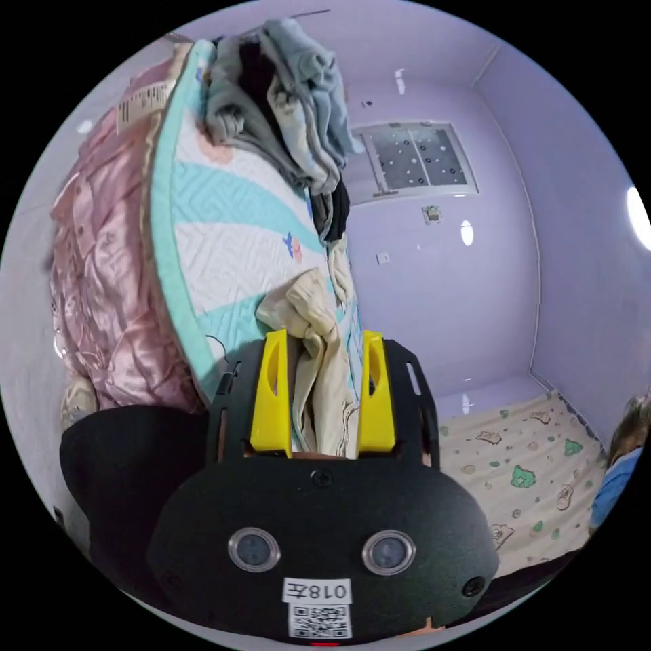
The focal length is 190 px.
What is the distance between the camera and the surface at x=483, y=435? The surface at x=483, y=435 lies at roughly 1.44 meters from the camera.
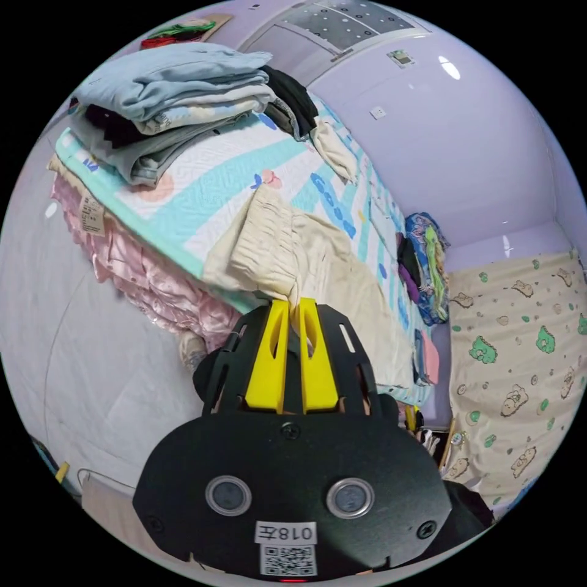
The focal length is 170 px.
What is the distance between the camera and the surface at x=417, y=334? The surface at x=417, y=334 lies at roughly 1.18 meters from the camera.
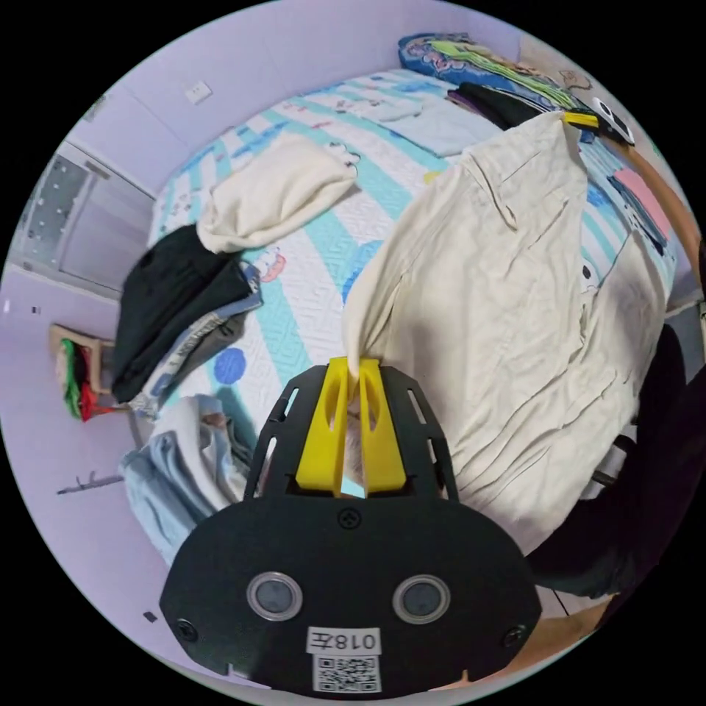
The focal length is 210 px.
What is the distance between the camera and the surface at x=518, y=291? The surface at x=518, y=291 lies at roughly 0.28 meters from the camera.
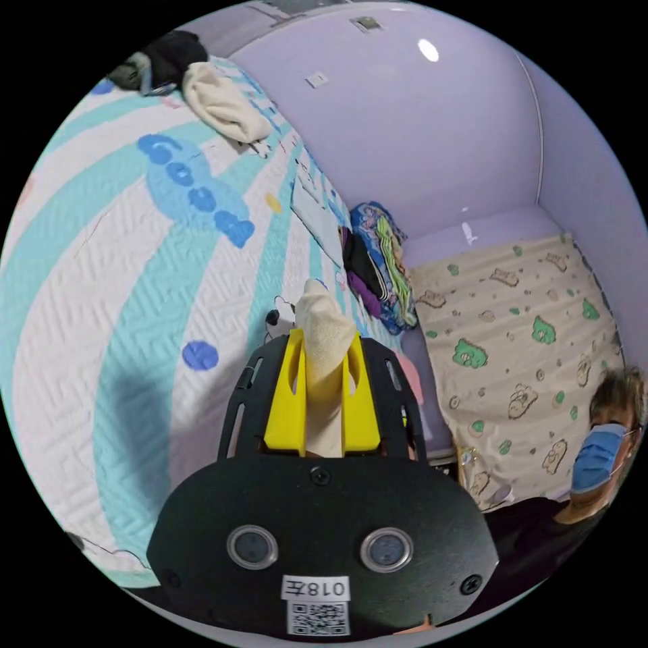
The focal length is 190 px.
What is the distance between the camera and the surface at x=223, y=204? The surface at x=223, y=204 lies at roughly 0.28 meters from the camera.
